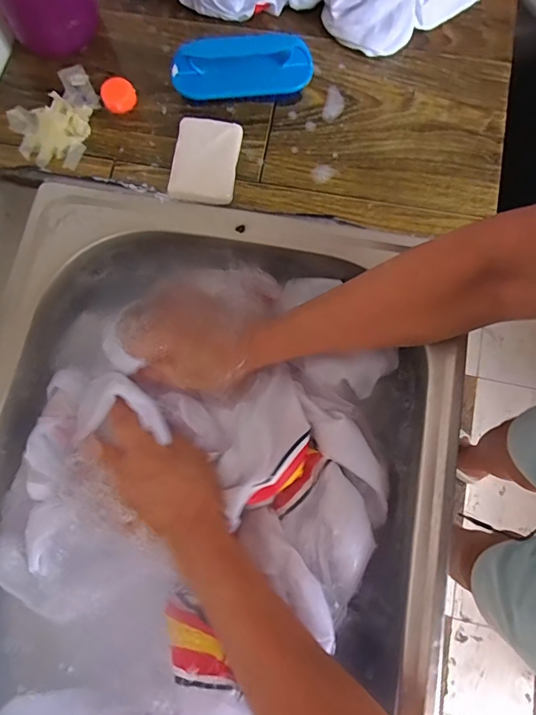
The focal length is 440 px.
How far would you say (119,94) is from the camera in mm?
429

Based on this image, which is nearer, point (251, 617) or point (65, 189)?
point (251, 617)

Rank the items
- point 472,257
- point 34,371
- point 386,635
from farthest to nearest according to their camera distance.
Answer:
point 34,371, point 386,635, point 472,257

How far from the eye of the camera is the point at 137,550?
0.364 m

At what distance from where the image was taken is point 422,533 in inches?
13.44

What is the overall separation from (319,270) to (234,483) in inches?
8.37

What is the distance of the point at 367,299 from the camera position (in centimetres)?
34.2

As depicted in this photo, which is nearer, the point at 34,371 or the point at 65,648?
the point at 65,648

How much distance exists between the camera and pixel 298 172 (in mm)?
417

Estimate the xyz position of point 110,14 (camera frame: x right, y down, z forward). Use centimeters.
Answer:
(-16.3, -35.5, 46.0)

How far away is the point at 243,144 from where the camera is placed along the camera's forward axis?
423 mm

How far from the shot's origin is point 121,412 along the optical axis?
39.3cm

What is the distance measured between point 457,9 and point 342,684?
0.611 metres

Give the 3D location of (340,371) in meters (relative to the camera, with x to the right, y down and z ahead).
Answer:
(0.065, 0.012, 0.400)

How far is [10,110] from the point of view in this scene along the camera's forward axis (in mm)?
428

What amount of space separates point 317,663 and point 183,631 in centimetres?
11.7

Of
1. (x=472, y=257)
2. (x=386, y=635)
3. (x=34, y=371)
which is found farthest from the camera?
(x=34, y=371)

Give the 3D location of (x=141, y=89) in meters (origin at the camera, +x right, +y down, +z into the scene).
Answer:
(-0.126, -0.268, 0.444)

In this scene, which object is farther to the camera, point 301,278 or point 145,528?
point 301,278

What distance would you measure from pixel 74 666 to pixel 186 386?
0.756ft

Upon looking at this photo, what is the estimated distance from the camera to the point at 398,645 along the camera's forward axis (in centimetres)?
33.6

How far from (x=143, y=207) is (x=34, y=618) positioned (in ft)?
1.173
